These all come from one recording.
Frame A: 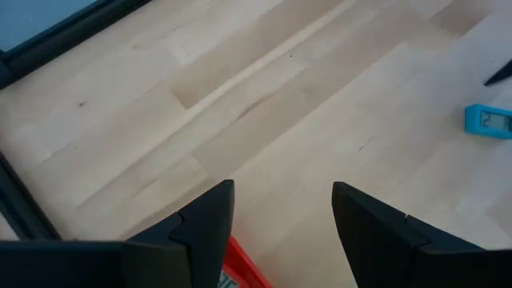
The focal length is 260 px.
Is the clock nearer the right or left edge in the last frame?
right
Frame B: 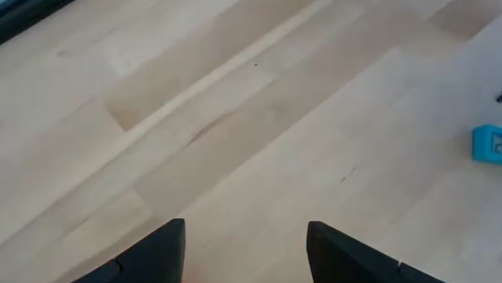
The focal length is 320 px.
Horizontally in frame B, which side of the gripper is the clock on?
right
